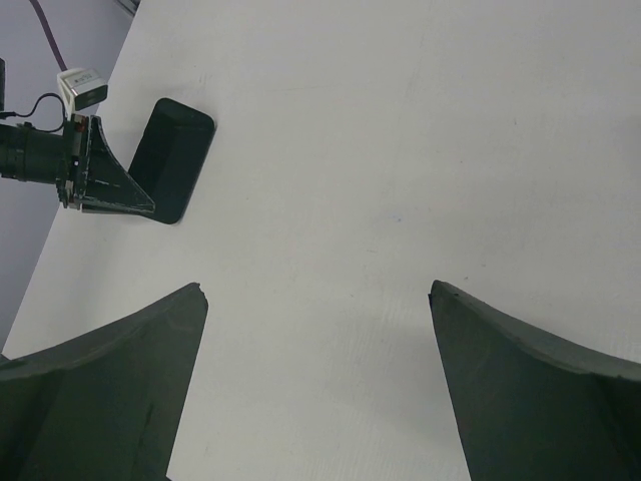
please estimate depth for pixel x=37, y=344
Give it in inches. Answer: It's about 22.8 in away.
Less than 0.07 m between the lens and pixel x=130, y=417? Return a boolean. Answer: False
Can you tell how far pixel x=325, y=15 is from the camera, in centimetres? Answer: Close to 46.8 cm.
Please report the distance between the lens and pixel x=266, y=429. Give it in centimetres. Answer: Close to 35.4 cm.
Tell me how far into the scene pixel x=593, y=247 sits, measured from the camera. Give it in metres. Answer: Pixel x=593, y=247 sits about 0.270 m away.
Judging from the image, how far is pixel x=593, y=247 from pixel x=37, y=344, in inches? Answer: Looks like 27.7 in.
